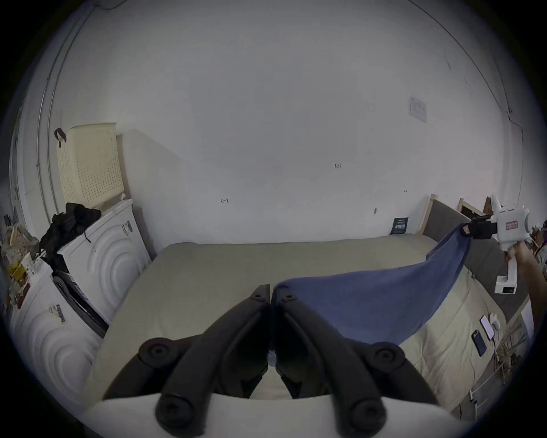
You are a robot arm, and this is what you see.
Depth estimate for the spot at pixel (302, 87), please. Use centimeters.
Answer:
63.8 centimeters
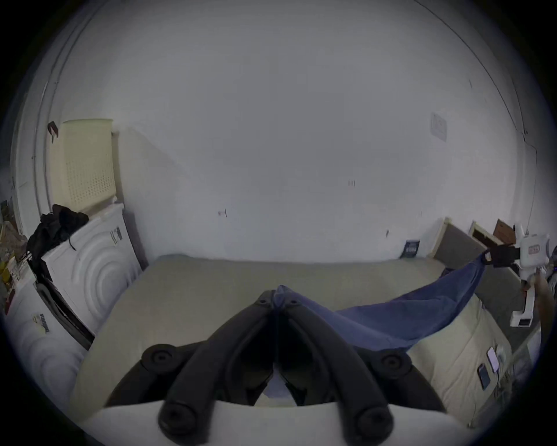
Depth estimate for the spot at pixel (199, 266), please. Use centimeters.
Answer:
79.4 centimeters
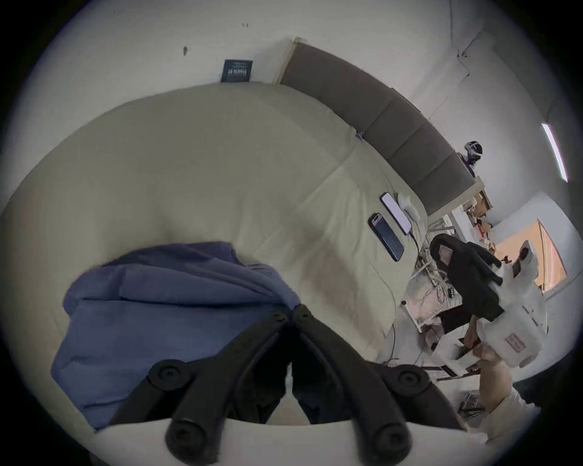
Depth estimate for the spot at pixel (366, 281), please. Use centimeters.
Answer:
35.1 centimeters
